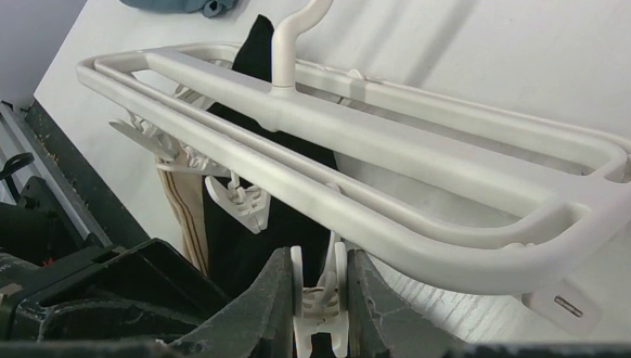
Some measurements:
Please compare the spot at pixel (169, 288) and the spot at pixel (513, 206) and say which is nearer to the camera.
spot at pixel (513, 206)
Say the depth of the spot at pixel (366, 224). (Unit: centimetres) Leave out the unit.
13.9
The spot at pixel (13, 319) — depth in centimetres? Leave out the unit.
16.3
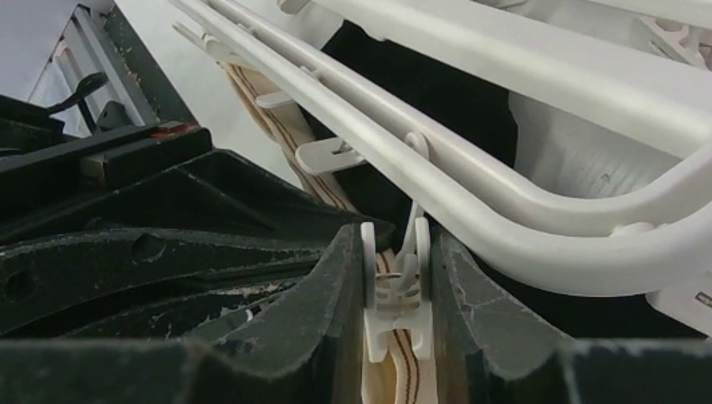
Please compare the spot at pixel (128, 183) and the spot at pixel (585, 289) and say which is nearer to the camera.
spot at pixel (585, 289)
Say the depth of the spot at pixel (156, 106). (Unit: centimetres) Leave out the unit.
51.9
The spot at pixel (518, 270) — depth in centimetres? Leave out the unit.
12.4
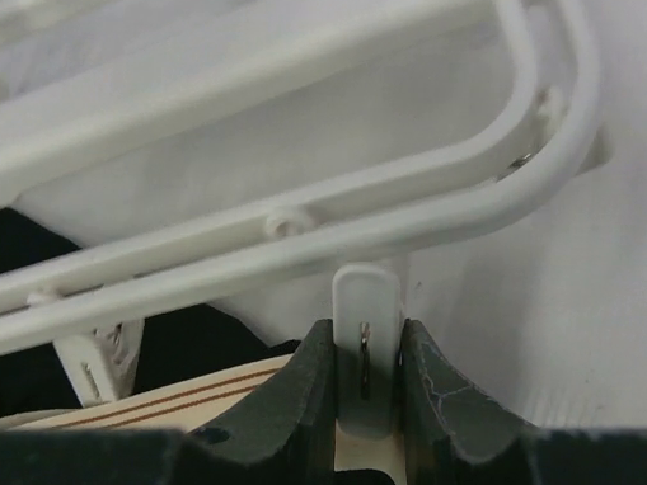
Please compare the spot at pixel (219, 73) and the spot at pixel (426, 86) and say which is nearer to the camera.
spot at pixel (219, 73)
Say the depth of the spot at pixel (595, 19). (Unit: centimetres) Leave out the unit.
20.4
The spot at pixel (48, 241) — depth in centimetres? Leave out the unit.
24.5
